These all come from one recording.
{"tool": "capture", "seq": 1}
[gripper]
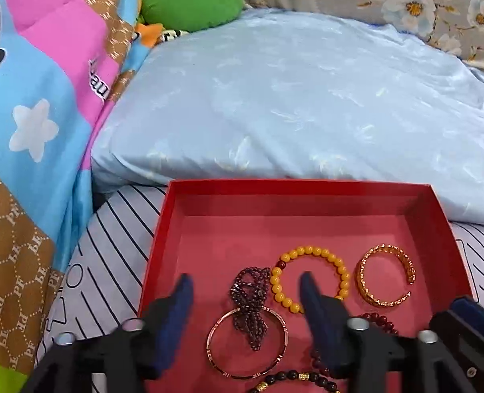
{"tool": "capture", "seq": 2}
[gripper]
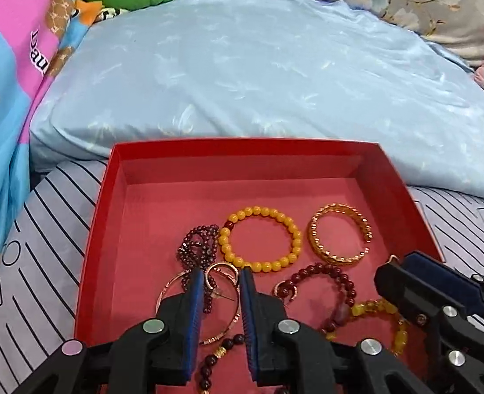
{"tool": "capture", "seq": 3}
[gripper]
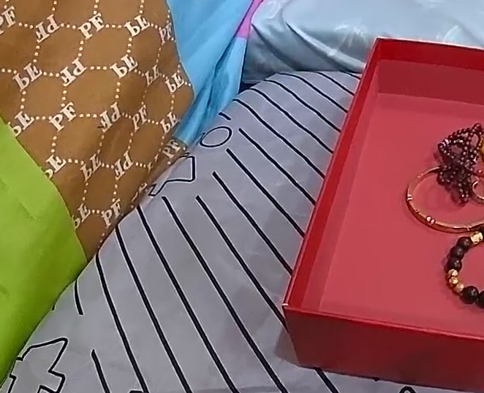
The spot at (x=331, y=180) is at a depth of 8.4 inches.
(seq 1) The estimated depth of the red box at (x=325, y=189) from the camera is 7.6 inches.
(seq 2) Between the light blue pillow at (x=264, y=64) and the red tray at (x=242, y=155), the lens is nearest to the red tray.
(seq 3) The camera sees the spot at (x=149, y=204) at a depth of 11.6 inches.
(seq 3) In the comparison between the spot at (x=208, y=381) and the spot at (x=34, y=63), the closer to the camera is the spot at (x=208, y=381).
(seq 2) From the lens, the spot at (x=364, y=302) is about 6.9 inches away.
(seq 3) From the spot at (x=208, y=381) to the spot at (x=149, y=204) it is 5.4 inches.
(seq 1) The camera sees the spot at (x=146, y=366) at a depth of 2.3 inches.
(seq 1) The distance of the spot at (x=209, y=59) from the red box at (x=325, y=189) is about 13.8 inches.
